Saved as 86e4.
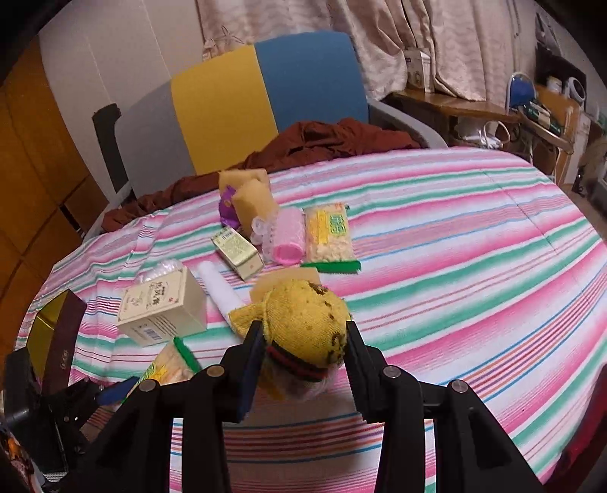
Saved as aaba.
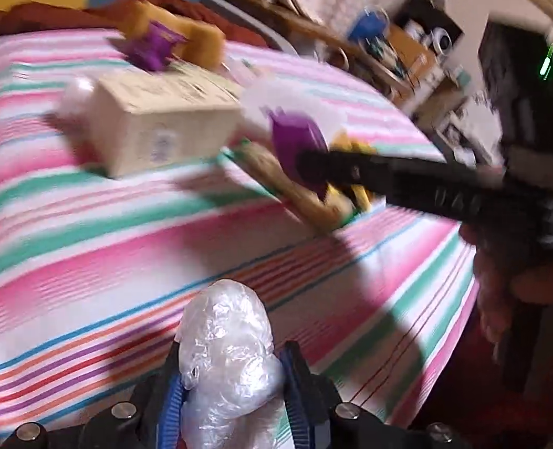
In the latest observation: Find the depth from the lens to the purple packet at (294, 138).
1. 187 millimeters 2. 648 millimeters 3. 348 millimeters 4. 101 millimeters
1
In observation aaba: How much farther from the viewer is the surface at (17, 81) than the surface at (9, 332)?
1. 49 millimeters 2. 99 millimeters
2
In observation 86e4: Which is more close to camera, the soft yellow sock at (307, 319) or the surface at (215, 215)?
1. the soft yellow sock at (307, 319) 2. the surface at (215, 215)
1
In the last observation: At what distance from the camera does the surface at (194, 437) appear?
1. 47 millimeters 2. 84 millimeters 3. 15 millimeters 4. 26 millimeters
2
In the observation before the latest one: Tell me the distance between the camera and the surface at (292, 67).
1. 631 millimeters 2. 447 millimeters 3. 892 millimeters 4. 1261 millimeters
1
